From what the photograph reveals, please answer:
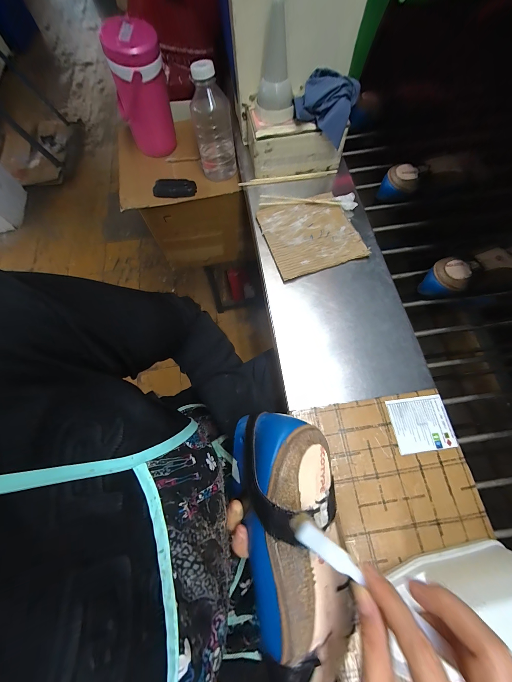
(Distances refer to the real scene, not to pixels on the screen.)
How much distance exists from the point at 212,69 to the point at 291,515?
0.824 m

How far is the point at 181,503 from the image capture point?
0.602 ft

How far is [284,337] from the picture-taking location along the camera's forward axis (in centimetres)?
44.4

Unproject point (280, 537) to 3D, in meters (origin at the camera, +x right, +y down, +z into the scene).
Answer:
(0.020, 0.154, 0.202)

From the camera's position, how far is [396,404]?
39.4 centimetres

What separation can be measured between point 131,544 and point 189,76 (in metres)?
1.052

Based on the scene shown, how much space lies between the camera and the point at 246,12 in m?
0.476

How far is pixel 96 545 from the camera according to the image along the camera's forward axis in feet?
0.443

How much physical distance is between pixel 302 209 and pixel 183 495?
1.807ft

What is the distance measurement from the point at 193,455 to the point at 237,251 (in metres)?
0.794

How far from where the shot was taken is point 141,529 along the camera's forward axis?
15.9 cm

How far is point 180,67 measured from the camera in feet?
2.420

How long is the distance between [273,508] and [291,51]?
75.0 centimetres

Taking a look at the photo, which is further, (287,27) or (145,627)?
(287,27)

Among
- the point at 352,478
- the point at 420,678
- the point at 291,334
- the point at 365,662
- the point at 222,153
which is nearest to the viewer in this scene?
the point at 420,678

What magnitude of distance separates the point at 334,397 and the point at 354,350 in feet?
0.292

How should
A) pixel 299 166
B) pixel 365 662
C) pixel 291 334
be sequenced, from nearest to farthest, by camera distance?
pixel 365 662 → pixel 291 334 → pixel 299 166

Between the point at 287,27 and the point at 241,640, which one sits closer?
the point at 241,640

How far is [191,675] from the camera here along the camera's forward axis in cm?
15.7

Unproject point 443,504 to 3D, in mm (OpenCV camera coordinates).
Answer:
(252, 220, 347)

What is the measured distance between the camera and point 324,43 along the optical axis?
0.501 meters

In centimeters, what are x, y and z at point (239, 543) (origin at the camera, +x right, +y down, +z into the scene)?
(-1.5, 18.3, 23.3)

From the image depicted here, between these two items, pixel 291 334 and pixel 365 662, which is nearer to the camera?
pixel 365 662
